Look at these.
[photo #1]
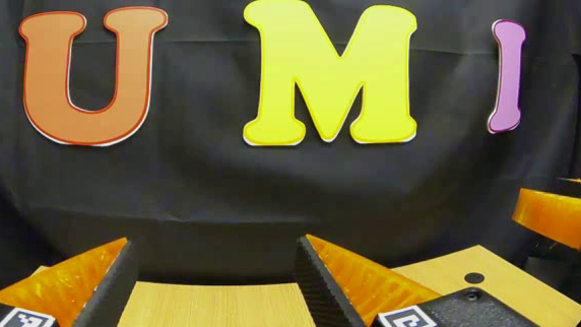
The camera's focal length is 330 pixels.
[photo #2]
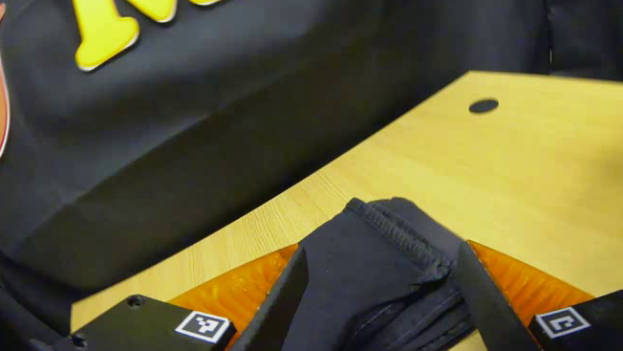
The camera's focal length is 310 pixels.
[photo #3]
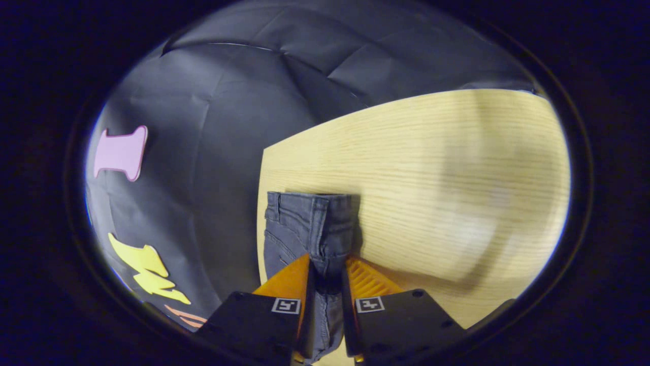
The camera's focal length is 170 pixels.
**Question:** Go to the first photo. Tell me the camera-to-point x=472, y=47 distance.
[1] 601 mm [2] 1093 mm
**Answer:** 1

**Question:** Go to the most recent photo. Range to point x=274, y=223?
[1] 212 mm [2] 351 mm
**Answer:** 1

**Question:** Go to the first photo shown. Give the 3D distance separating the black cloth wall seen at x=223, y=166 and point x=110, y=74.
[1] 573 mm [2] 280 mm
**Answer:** 2

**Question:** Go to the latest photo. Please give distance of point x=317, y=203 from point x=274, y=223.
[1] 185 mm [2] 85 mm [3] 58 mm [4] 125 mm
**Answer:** 4

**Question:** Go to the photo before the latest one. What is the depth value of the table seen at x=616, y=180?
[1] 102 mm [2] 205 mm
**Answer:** 2

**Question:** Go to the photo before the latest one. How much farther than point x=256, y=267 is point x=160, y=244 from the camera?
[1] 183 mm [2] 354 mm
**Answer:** 2

